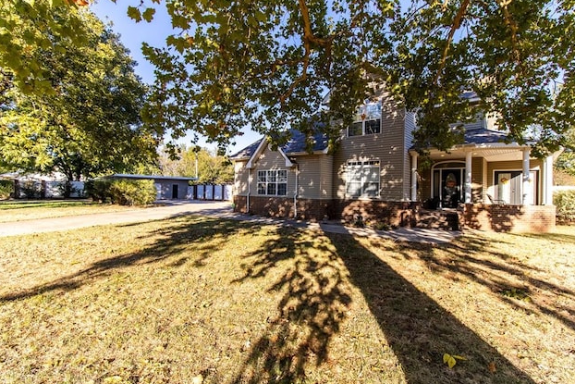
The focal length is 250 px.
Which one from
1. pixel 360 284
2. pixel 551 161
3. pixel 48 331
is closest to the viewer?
pixel 48 331

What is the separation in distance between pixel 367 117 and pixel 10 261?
530 inches

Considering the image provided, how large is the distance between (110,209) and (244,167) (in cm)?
972

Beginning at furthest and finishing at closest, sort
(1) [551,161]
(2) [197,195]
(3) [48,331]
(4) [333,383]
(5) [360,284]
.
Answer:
(2) [197,195]
(1) [551,161]
(5) [360,284]
(3) [48,331]
(4) [333,383]

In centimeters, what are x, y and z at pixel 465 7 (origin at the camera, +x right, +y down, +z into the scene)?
(356, -368, 507)

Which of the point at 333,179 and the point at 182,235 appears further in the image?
the point at 333,179

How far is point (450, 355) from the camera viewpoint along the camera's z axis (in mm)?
2726

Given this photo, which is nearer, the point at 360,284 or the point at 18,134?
the point at 360,284

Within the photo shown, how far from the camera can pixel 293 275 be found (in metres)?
5.10

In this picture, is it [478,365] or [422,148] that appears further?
[422,148]

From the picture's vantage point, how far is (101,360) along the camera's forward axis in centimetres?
267

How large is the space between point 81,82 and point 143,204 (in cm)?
1030

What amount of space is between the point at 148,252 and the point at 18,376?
175 inches

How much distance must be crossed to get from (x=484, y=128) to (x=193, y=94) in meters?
13.7

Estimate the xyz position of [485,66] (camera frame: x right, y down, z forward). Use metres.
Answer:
(5.36, -3.39, 6.83)

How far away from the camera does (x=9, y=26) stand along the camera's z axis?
2.62m

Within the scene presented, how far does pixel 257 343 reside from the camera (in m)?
2.96

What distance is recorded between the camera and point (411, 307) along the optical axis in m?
3.81

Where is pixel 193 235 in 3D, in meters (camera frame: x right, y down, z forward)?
(-3.33, 1.55, 9.04)

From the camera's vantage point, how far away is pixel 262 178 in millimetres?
15815

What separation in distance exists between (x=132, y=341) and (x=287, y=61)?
6688mm

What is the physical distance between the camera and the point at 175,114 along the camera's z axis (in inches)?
214

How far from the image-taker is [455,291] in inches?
171
